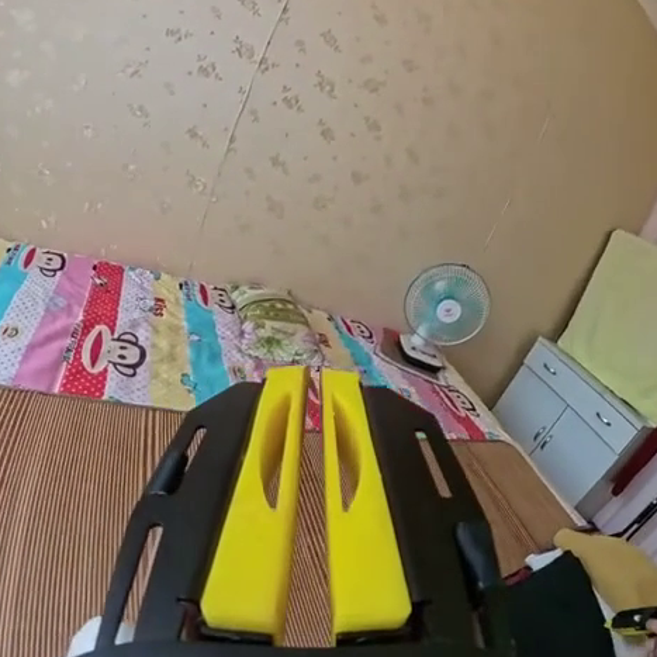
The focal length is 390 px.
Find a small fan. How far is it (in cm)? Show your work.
Pixel: (446, 307)
Opposite edges: (409, 289), (463, 340)
Size in pixels = sqrt((463 - 409)**2 + (340 - 289)**2) = 74 px
Physical size ~ 36.7 cm
Distance from the camera = focal length * physical size / size in pixels = 390 * 36.7 / 74 = 193.4 cm
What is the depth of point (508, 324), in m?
2.528
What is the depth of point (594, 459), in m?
2.094
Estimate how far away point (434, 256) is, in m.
2.078
